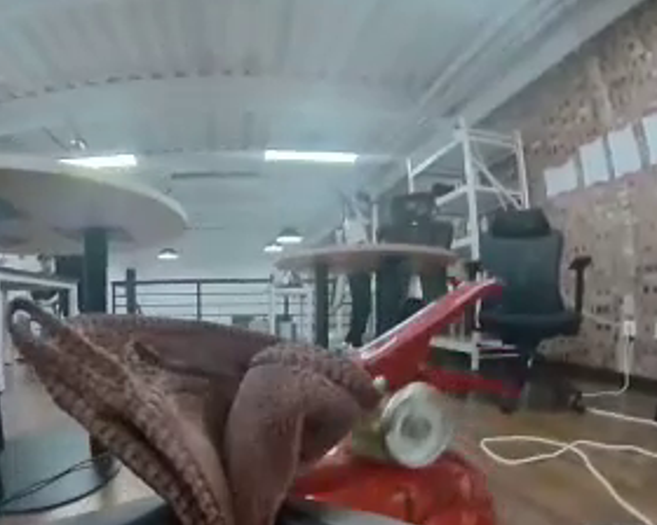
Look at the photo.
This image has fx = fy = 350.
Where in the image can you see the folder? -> Folder not visible
camera to the surface at 310,78 distance pls
(Unit: feet) Round it. Just the number. -> 12
camera to the cloth located at 205,425 longer than camera to the surface at 491,50? -> No
